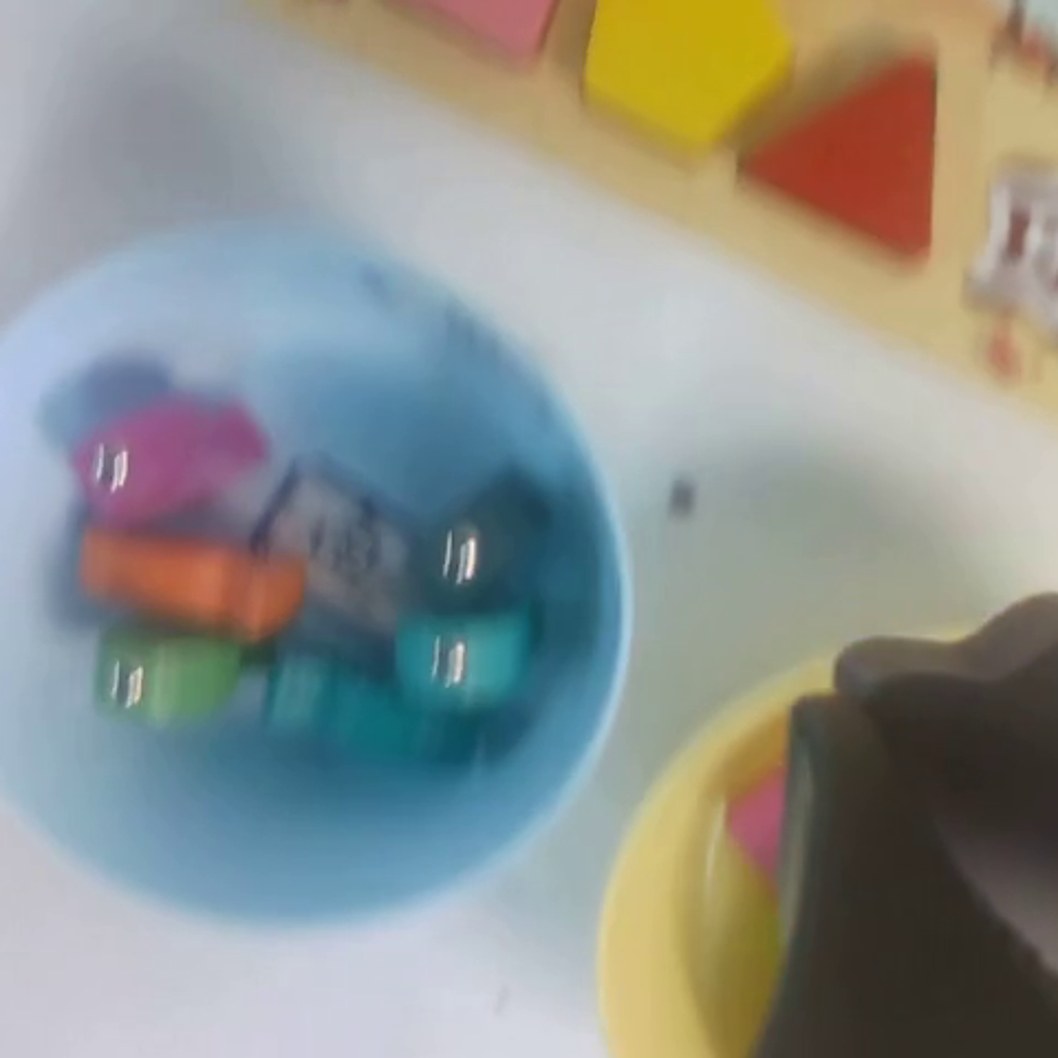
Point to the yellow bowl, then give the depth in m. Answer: x=657, y=924, 0.241 m
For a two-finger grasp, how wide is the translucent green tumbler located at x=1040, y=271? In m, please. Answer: No translucent green tumbler in view, so I can't say.
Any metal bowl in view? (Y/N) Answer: N
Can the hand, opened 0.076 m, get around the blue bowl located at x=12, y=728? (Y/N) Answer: N
